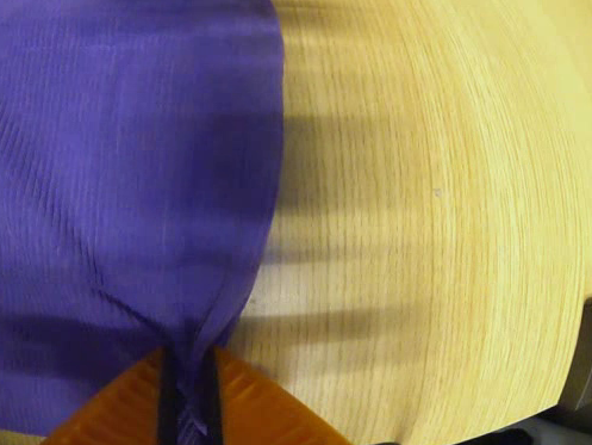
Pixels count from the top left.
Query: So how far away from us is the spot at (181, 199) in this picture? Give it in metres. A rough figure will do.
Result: 0.13 m
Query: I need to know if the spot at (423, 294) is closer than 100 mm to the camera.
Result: nope
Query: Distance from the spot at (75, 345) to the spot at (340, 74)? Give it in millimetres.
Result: 164 mm
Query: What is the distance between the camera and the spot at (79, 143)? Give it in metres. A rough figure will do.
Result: 0.12 m
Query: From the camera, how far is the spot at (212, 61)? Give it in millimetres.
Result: 139 mm
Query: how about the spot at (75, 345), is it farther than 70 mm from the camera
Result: yep
